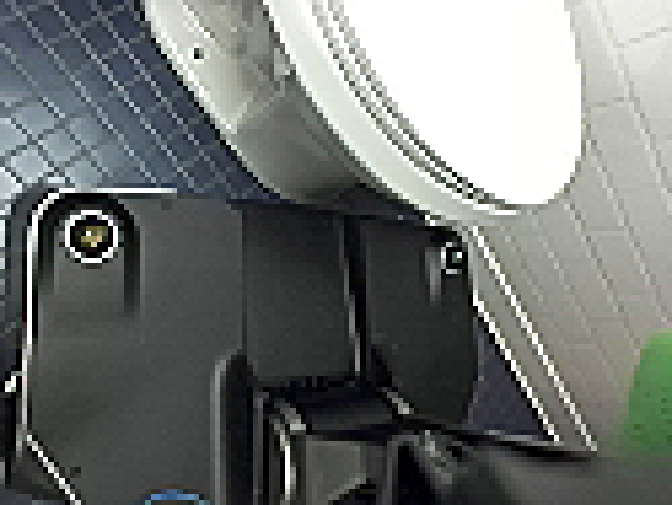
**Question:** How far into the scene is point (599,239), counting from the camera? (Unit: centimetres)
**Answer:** The depth is 89.8 centimetres.

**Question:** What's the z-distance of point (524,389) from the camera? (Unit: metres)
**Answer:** It's 1.332 metres away.

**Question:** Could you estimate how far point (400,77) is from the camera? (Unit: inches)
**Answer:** That's 19.4 inches.

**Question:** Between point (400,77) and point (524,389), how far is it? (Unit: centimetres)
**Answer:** It comes to 110.3 centimetres.

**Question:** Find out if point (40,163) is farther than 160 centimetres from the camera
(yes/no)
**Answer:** No.

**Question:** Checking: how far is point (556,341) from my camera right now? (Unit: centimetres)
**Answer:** Looks like 116.2 centimetres.

